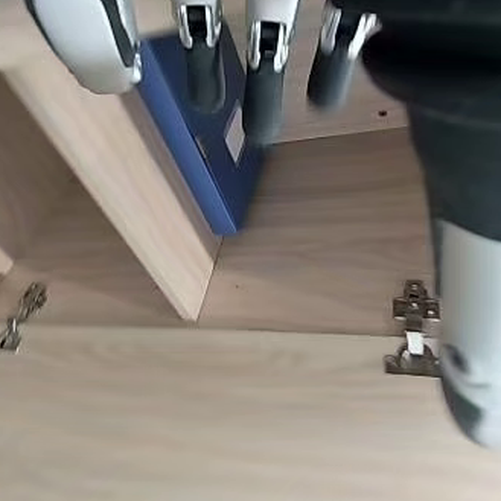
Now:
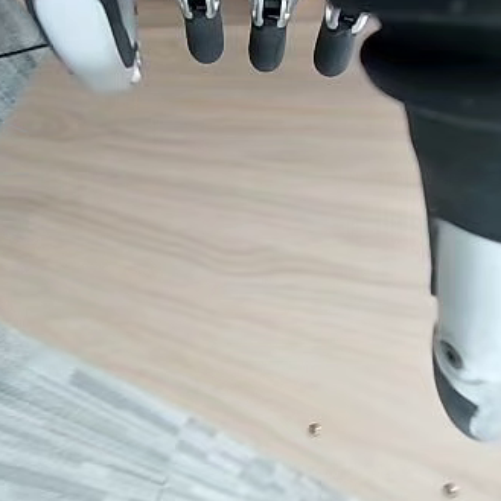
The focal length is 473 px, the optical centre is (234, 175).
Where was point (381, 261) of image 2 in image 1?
out of view
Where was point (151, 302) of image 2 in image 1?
out of view
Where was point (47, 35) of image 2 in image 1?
on the gripper
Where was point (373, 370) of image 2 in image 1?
out of view
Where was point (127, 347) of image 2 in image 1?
out of view
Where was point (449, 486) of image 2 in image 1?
out of view
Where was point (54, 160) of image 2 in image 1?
out of view
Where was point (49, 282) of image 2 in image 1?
out of view
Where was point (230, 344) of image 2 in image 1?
out of view
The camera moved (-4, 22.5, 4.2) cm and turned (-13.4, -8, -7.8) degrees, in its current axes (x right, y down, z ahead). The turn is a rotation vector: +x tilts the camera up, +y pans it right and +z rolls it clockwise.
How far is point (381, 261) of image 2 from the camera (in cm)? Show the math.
Match in image 1: out of view, so can't triangulate
Depth by eye ~ 37.3 cm
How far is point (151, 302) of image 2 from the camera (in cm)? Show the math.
Match in image 1: out of view, so can't triangulate
Depth by eye ~ 43.7 cm
